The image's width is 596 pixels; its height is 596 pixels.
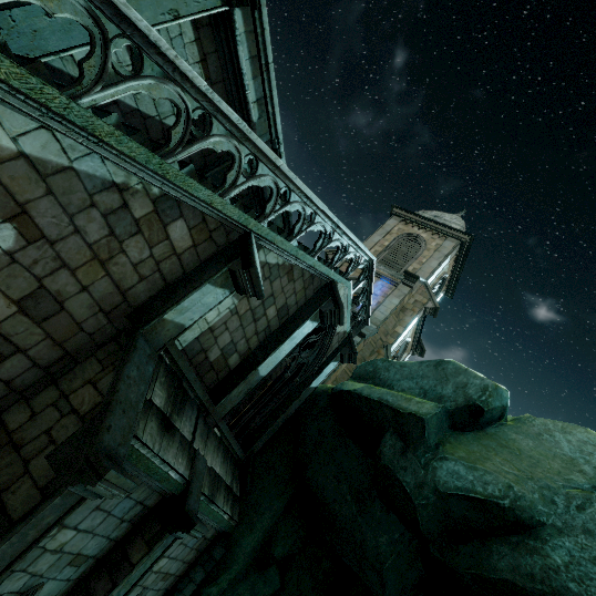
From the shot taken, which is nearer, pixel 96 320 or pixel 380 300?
pixel 96 320

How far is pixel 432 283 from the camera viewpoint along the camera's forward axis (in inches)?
836

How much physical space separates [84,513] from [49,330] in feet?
9.11

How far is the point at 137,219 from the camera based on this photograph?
4.87 metres

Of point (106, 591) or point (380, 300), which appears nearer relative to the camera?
point (106, 591)

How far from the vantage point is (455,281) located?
2477 cm

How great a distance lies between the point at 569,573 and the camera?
5281 mm

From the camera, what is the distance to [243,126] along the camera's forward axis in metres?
5.16

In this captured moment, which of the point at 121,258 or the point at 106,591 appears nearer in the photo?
the point at 121,258

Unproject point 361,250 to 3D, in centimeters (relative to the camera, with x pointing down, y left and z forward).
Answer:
(-137, -188, 1026)

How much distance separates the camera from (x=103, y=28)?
357cm

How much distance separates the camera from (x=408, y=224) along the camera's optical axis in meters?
23.7

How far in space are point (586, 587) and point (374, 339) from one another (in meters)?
12.5

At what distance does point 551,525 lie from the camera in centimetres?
586

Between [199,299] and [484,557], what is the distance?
22.3 ft

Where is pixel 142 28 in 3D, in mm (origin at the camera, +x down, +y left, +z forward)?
(-2748, 1575, 3710)

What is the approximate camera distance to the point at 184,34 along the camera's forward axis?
21.8 feet

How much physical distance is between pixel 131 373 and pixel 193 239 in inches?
86.8

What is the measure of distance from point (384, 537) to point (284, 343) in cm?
470

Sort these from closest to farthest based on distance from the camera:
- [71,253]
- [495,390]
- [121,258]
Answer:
[71,253]
[121,258]
[495,390]

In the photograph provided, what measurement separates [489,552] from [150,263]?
7.65 metres

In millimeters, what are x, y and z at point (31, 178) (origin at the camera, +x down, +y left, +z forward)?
(-1234, 2752, 3799)

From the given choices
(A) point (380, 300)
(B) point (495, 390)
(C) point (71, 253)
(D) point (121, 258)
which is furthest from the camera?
(A) point (380, 300)
